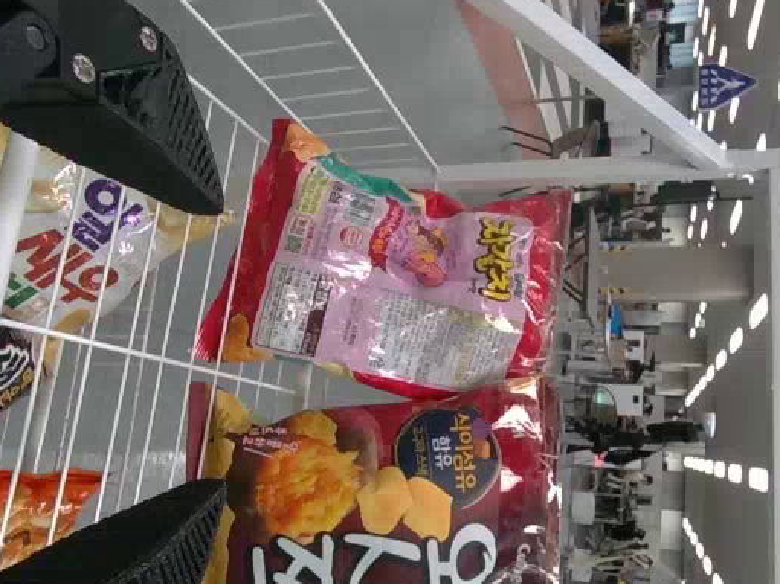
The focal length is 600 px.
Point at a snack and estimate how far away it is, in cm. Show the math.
Pixel: (415, 295)
Endpoints: (243, 239), (552, 317)
Apparent span = sqrt((552 - 243)**2 + (317 - 239)**2) = 319 px
True span ~ 21.9 cm
Distance = focal length * true span / apparent span = 600 * 21.9 / 319 = 41.2 cm
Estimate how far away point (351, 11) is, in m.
2.58
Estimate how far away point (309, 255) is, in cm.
38.6
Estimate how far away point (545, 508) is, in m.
0.40
